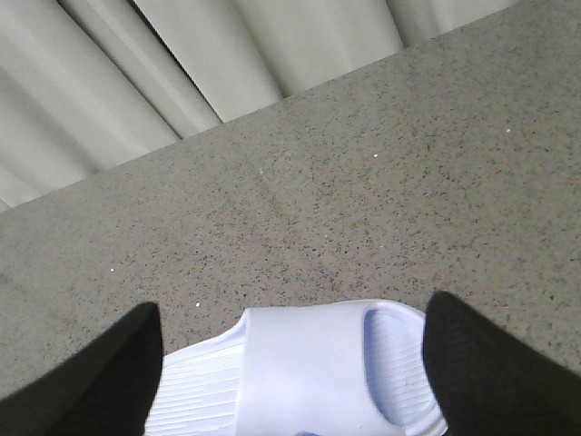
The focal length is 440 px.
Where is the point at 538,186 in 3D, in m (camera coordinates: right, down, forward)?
(0.181, -0.016, 0.331)

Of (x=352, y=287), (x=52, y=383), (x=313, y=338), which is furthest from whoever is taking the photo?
(x=352, y=287)

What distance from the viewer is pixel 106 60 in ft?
1.936

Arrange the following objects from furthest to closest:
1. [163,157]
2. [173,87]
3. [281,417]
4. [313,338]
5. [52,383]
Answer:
1. [163,157]
2. [173,87]
3. [313,338]
4. [281,417]
5. [52,383]

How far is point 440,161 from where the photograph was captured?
394 millimetres

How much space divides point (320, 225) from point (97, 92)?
40.1 centimetres

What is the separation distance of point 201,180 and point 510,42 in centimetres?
37.8

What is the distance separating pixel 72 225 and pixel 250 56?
34.8cm

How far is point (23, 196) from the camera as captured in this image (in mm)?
771

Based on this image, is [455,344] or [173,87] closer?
[455,344]

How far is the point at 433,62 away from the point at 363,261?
10.51 inches

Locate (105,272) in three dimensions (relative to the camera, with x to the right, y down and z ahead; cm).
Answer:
(-21.9, 7.5, 52.1)

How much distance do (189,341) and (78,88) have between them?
0.416m

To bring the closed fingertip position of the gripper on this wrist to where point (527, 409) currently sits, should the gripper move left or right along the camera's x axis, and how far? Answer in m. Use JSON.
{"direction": "right", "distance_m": 0.036}

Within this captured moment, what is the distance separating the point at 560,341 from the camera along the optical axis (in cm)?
25.7

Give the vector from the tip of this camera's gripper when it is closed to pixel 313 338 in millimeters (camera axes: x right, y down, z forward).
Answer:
(12, 49, 161)

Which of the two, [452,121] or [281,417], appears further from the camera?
[452,121]

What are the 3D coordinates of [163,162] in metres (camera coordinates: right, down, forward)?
(-0.187, -0.066, 0.640)

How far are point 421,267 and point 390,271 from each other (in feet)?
0.077

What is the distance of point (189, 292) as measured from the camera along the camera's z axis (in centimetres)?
43.1

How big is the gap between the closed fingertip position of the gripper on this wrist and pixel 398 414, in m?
0.171

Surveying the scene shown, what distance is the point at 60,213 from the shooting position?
68.5 cm

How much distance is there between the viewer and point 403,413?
25.4cm

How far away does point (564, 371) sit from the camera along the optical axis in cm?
7.7

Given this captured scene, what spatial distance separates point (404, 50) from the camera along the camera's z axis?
1.787 feet

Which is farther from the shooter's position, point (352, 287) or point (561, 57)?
point (561, 57)

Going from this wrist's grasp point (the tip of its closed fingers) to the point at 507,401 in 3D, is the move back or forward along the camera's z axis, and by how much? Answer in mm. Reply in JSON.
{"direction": "back", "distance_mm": 41}
